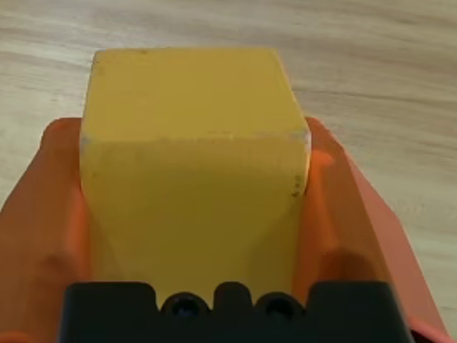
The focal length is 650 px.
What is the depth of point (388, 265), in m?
0.10
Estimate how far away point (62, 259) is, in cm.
10.2
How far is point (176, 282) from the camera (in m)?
0.13
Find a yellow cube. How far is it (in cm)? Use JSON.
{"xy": [194, 161], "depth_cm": 11.6}
